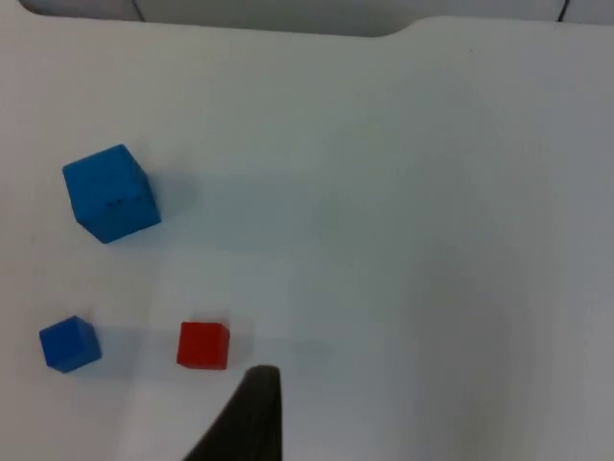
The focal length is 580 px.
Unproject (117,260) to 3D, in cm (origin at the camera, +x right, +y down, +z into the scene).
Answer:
(-15.1, 1.1, 47.1)

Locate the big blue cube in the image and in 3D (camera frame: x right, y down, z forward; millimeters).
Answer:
(110, 192), at (-145, -41, 437)

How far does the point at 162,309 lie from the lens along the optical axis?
0.45m

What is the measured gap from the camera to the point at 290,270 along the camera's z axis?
454 millimetres

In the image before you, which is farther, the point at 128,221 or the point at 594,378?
the point at 128,221

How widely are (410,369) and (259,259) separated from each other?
0.464ft

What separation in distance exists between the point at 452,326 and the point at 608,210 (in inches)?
5.95

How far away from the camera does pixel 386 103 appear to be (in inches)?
19.86

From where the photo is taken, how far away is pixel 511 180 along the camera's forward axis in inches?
18.30

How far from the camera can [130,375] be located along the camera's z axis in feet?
1.43

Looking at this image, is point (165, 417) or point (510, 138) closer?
point (165, 417)

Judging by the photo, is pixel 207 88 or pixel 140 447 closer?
pixel 140 447

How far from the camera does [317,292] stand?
0.45m

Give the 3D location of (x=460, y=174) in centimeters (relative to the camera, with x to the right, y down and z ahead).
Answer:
(12.4, -5.9, 47.1)

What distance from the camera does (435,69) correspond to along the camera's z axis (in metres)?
0.51

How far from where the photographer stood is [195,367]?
424mm

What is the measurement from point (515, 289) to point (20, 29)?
0.52 meters

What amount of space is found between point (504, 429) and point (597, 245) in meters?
0.15
